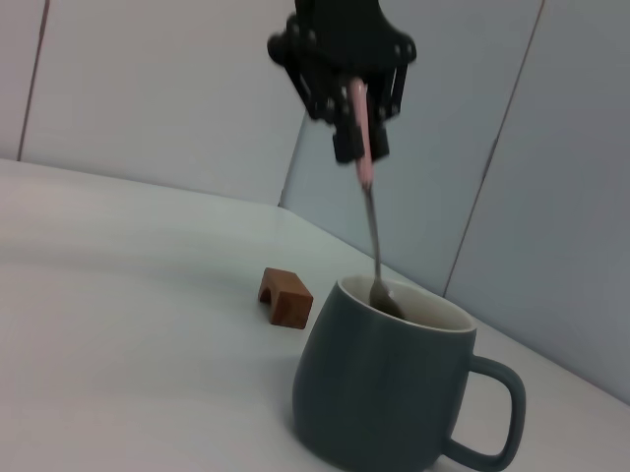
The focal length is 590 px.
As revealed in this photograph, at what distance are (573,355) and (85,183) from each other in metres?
0.605

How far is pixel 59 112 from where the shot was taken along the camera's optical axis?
2.620 ft

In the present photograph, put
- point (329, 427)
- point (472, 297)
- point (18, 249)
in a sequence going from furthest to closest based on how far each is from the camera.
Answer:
point (472, 297) → point (18, 249) → point (329, 427)

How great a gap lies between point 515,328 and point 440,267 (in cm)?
12.4

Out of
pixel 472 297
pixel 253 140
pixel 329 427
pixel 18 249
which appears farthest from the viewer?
pixel 253 140

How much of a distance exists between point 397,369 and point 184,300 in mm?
236

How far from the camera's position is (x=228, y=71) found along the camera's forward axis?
89.0cm

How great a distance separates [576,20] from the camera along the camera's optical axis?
0.614 meters

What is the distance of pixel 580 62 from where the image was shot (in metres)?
0.607

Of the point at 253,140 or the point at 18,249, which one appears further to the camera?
the point at 253,140

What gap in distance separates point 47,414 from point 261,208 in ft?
2.209

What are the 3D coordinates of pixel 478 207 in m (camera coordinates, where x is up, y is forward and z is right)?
(0.034, 0.692, 0.182)

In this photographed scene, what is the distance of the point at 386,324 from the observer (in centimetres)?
28.4

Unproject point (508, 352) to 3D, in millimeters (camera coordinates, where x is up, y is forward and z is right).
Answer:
(-114, 590, 184)

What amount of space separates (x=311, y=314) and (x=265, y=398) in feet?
0.574

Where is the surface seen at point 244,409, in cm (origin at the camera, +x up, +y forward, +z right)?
(-9.7, 33.8, -4.3)

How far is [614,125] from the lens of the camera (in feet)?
1.886

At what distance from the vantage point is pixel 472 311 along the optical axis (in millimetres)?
688

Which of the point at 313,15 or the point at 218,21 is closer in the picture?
the point at 313,15

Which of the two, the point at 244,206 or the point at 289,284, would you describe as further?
the point at 244,206

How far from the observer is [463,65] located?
0.726m

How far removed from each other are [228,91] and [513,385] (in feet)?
2.327

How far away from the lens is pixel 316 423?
0.306 metres
